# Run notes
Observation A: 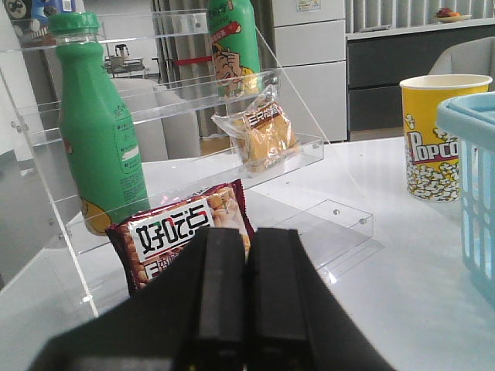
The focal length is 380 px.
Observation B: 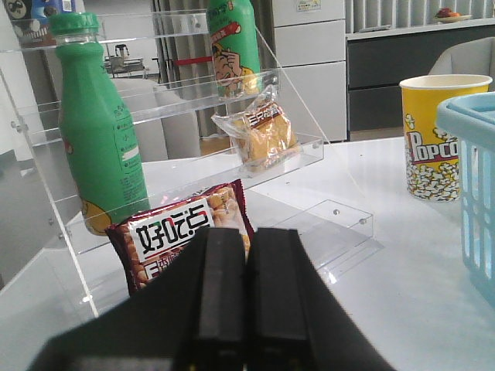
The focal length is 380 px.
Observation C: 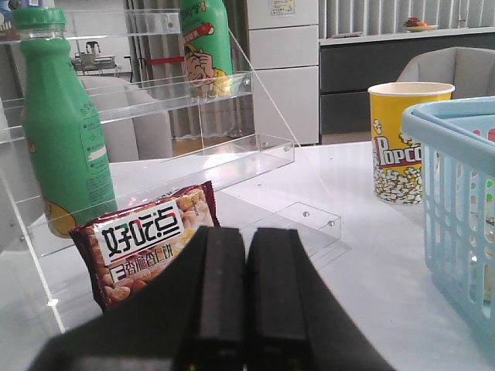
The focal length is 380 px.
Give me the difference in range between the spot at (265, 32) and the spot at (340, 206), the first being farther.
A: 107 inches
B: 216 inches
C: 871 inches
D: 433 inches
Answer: A: 107 inches
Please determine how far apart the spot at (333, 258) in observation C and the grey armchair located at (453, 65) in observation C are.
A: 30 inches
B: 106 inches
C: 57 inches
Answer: C: 57 inches
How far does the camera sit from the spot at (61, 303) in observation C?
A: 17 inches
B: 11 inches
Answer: A: 17 inches
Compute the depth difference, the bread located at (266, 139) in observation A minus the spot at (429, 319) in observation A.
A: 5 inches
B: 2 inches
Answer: A: 5 inches
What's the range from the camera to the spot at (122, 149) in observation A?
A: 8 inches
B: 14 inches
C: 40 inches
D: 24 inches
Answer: B: 14 inches
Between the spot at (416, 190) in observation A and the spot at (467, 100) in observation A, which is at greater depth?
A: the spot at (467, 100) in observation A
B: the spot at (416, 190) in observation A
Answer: B: the spot at (416, 190) in observation A
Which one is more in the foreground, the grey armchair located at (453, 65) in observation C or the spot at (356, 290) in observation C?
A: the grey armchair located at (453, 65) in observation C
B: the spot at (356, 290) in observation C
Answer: B: the spot at (356, 290) in observation C
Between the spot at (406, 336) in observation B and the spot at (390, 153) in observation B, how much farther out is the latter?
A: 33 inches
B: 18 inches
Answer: B: 18 inches
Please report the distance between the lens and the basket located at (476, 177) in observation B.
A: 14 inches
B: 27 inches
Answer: A: 14 inches
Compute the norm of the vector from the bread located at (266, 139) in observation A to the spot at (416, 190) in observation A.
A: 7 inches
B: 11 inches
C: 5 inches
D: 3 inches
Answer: B: 11 inches
